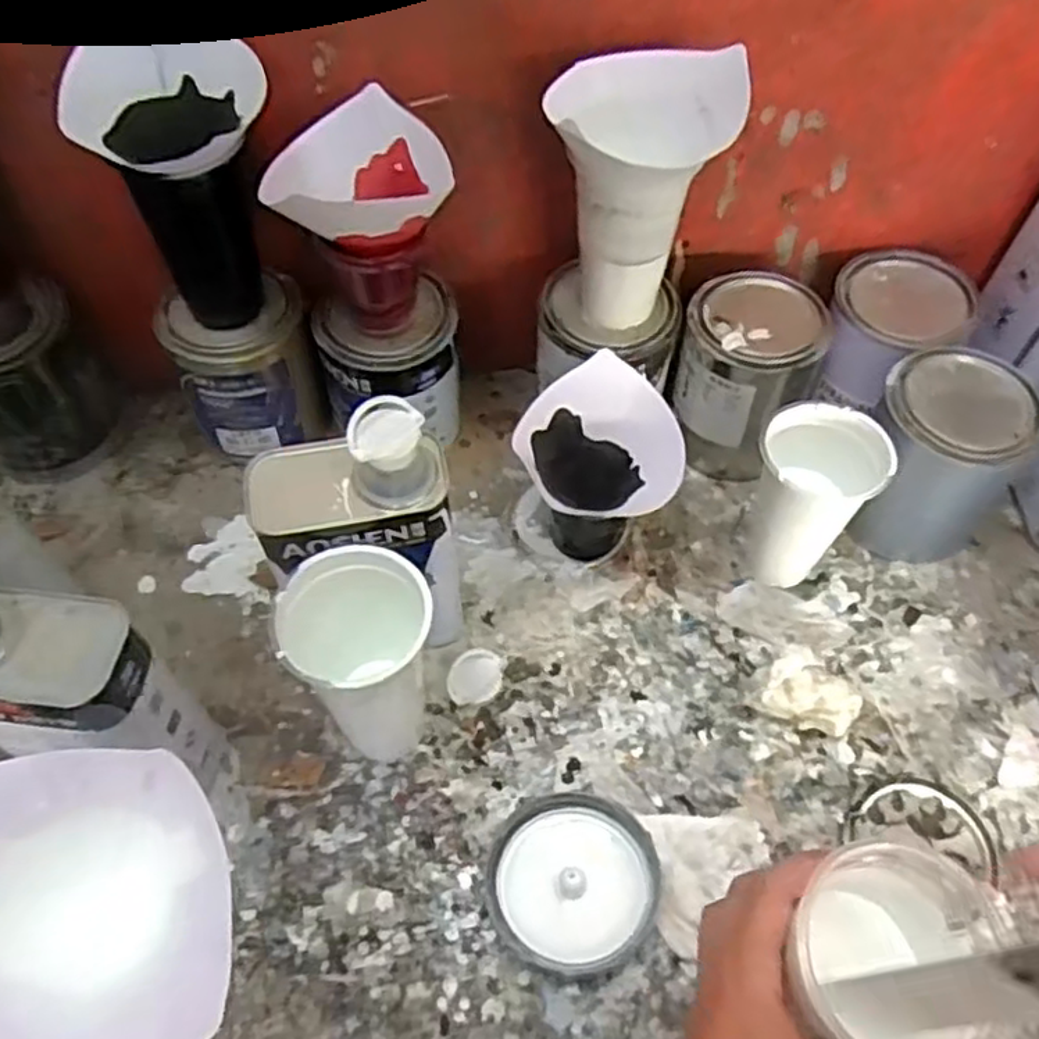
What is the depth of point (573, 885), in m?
0.53
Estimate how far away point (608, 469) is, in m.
0.60
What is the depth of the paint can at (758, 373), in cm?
71.0
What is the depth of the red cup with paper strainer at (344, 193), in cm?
60.2
